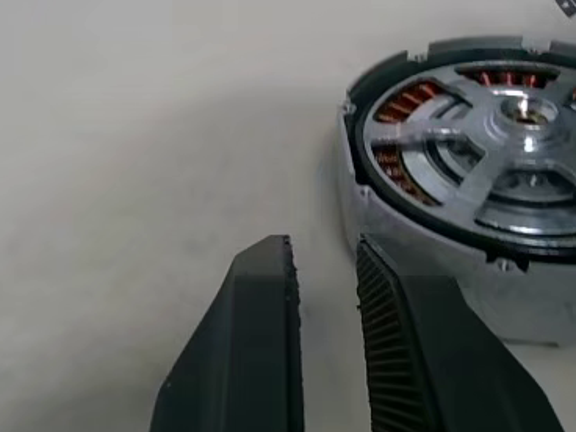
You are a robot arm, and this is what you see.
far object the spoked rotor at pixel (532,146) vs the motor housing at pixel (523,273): The spoked rotor.
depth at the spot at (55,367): 133 mm.
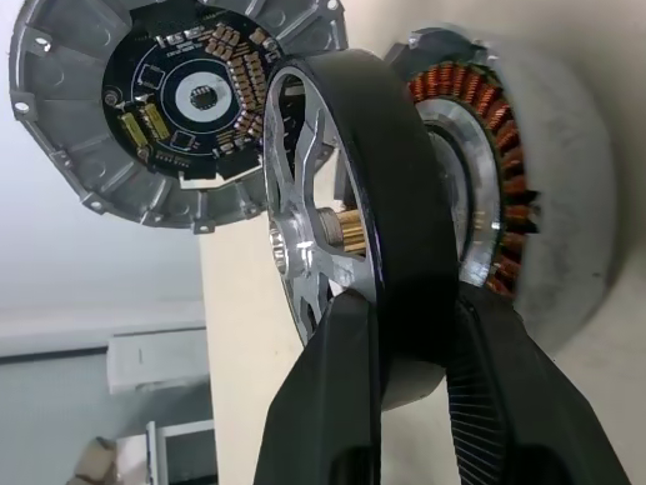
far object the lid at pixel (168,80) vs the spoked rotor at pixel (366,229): The lid.
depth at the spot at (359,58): 98 mm.
